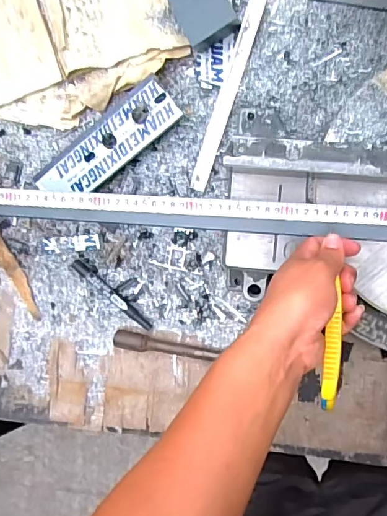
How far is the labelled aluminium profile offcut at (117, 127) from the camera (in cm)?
57.3
